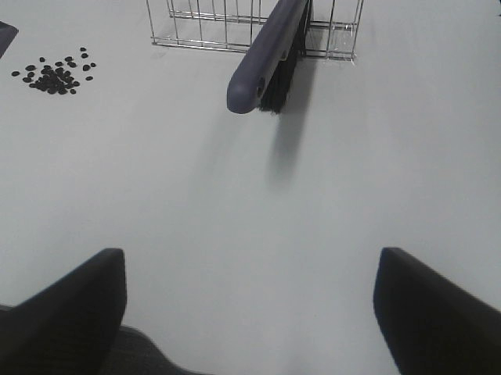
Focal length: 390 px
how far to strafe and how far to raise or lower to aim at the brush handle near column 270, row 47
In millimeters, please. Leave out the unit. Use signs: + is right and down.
24, -52
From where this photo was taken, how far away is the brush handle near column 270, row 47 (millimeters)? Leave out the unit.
364
